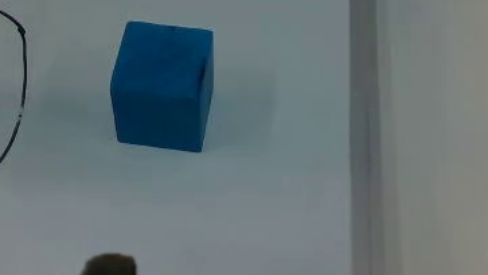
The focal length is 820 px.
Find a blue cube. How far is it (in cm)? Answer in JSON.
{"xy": [163, 70], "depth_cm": 43.4}
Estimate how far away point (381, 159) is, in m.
0.459
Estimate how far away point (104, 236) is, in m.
0.433
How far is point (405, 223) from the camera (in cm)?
43.6
